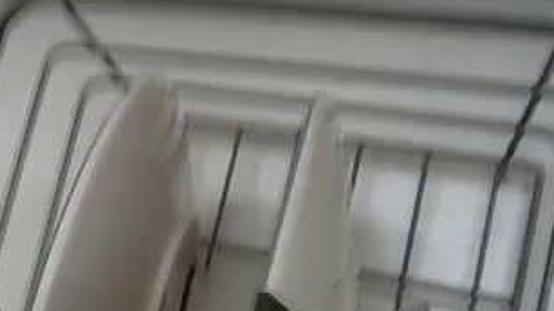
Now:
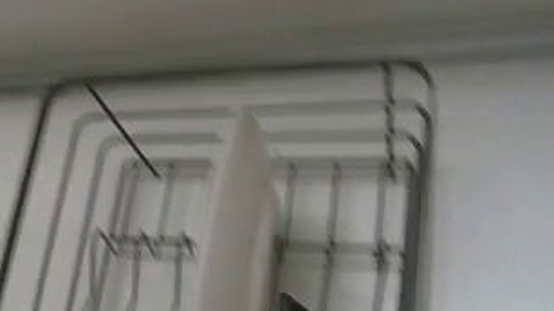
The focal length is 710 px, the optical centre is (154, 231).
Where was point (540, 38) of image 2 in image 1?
out of view
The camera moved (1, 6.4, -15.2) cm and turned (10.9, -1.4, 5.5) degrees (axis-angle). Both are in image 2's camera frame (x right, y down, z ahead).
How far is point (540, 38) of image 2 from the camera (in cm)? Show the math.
Same point in image 1: out of view, so can't triangulate
Estimated depth ≈ 46.7 cm
